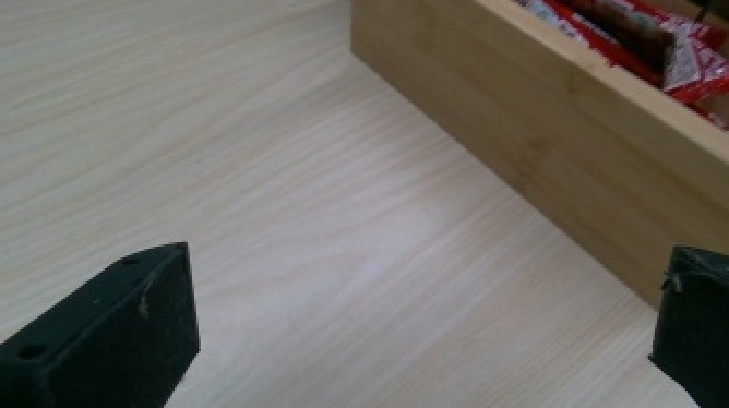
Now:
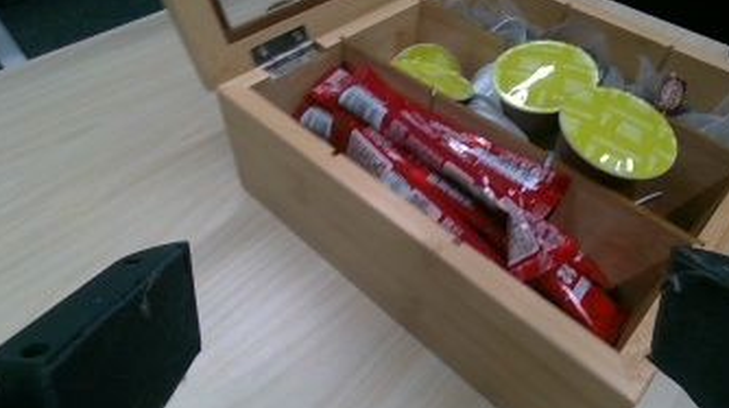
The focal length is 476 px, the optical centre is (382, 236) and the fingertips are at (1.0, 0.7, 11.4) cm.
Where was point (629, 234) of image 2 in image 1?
out of view
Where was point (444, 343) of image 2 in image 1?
[560, 195]
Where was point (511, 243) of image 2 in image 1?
[671, 67]
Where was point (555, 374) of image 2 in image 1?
[706, 201]
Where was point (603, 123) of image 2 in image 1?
out of view
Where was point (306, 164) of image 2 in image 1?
out of view
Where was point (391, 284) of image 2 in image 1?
[513, 130]
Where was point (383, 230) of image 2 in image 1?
[525, 56]
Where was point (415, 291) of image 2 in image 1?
[543, 131]
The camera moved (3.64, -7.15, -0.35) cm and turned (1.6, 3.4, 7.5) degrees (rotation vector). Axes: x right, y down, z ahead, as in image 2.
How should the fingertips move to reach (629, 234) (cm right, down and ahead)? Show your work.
In image 1: out of view, so can't triangulate
Depth by eye ~ 20.9 cm
Right of the camera ~ 11.0 cm
Down from the camera ~ -0.1 cm
Offset = (right, down, depth) - fingertips = (11.0, -0.1, 20.9) - (1.0, 0.7, 11.4) = (10.0, -0.8, 9.5) cm
Between the fingers? no
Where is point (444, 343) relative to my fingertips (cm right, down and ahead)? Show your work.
In image 1: (560, 195)
Lens distortion: small
Corrected for the turn = (560, 195) rotated by (-1.6, -3.4, -7.5) degrees = (522, 188)
Shift in y = 188 - 343 = -155 px
Pixels from centre = 188 - 236 = -48 px
Depth = (focal length * move down - pixels from centre * move ahead) / shift = (476 * (-7.15) - (-48) * (-0.35)) / (-155) = (-3403.4 - 16.8) / (-155) = -3420.2 / (-155) = 22.1 cm
Right of the camera = (x - centre x) * depth / focal length = (444 - 382) * 22.1 / 476 = 2.9 cm
Down from the camera = (y - centre y) * depth / focal length = (343 - 236) * 22.1 / 476 = 5.0 cm
Offset = (right, down, depth) - fingertips = (2.9, 5.0, 22.1) - (1.0, 0.7, 11.4) = (1.9, 4.3, 10.7) cm
Between the fingers? no
